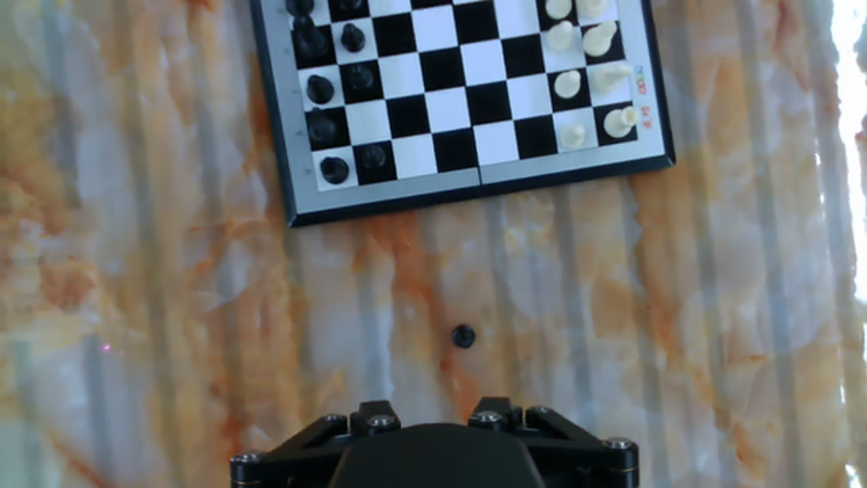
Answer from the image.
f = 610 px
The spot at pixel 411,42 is 0.6in above the work surface.
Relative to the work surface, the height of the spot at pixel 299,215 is 0.6in.
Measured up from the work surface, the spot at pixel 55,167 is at 0.0in.
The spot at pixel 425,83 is 0.6in above the work surface.
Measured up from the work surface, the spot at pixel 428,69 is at 0.6in.
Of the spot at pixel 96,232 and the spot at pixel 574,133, the spot at pixel 96,232 is lower.
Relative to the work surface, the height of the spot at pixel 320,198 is 0.6in.
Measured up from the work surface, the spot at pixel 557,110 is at 0.6in.
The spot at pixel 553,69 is 0.6in above the work surface.
